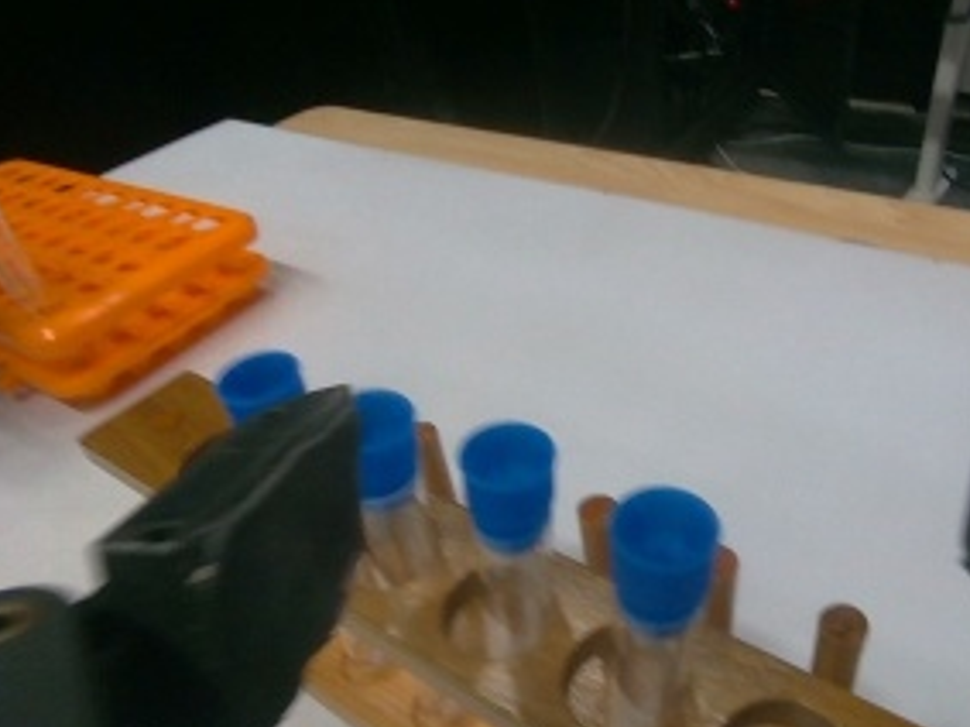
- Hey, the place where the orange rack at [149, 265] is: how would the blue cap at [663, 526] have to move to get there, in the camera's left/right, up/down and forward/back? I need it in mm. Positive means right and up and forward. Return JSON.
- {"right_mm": -224, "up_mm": 79, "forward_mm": 246}
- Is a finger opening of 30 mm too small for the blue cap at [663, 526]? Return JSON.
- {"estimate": false}
